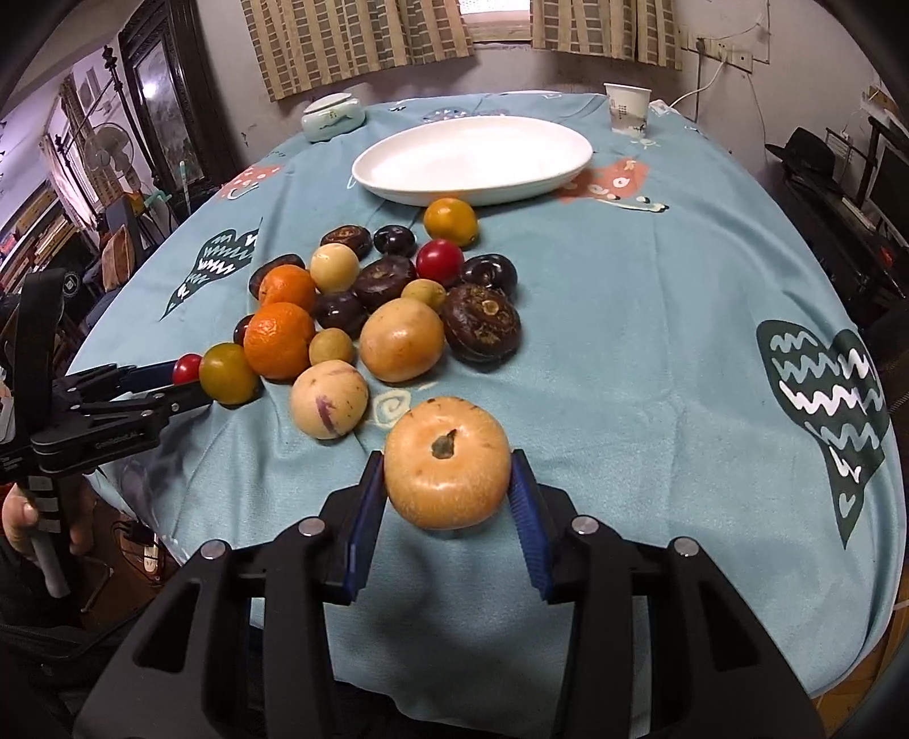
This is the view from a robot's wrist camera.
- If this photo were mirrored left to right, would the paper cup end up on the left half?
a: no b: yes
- b
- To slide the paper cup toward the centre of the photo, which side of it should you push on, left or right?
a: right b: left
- a
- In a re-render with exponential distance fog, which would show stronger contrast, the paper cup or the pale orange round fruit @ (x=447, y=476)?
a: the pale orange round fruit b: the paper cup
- a
